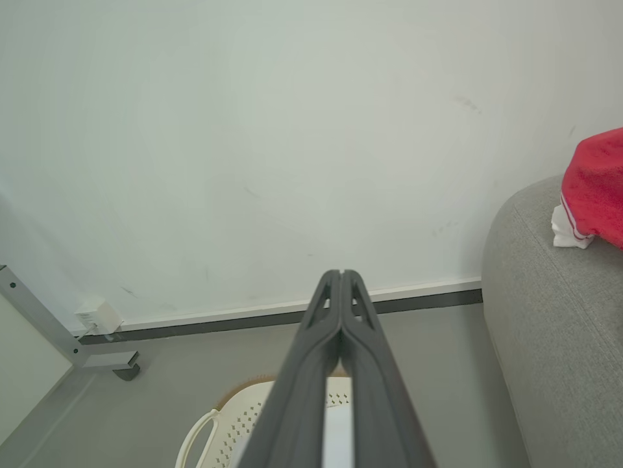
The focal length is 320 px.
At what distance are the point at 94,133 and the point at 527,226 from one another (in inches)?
31.05

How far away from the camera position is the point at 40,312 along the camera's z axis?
0.80 meters

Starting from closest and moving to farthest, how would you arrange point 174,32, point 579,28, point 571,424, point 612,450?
1. point 612,450
2. point 571,424
3. point 579,28
4. point 174,32

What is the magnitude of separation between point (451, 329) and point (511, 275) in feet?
1.11

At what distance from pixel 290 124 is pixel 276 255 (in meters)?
0.29

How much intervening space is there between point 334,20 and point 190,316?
0.79 meters

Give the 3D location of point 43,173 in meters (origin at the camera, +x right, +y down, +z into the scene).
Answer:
(-0.603, -0.135, 0.764)

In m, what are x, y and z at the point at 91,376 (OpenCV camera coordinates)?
(-0.630, 0.408, 0.918)

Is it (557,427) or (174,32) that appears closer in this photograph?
(557,427)

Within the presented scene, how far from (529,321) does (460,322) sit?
1.271ft

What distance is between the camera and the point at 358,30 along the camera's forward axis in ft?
1.61

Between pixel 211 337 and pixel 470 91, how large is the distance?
84.9 centimetres

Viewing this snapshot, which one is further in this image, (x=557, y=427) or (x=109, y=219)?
(x=109, y=219)

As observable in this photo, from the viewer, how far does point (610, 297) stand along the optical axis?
0.729 feet

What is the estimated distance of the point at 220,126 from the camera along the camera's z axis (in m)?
0.61

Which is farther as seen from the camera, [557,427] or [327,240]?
[327,240]

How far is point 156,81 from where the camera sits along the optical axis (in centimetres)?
60.1

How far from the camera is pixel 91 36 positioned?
587 millimetres

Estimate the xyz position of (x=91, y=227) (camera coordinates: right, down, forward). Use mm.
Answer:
(-533, -13, 815)

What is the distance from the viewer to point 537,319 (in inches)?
11.10

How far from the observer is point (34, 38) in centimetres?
61.0

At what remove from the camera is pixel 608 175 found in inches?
9.37

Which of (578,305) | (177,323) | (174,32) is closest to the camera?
(578,305)
